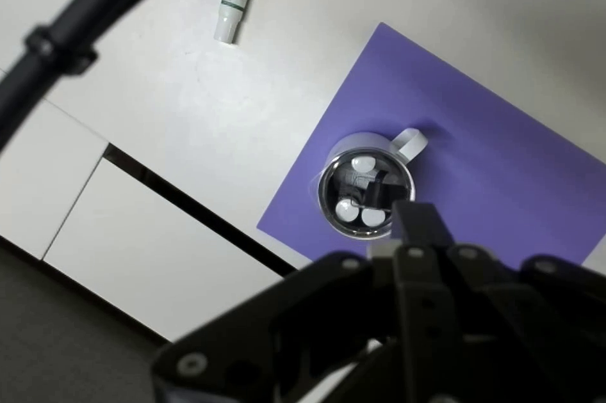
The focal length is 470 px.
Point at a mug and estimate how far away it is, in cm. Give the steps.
Pixel: (364, 180)
Opposite edges: (323, 169), (415, 190)
Size in pixels = √((415 - 323)² + (190 - 169)²) = 94 px
Physical size ≈ 8.1 cm
Distance from the camera = focal length · physical size / size in pixels = 470 · 8.1 / 94 = 40.5 cm
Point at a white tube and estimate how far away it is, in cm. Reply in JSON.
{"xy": [228, 14], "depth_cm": 45.4}
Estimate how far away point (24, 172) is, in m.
0.529
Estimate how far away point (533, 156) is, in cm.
49.0
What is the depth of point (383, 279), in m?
0.124
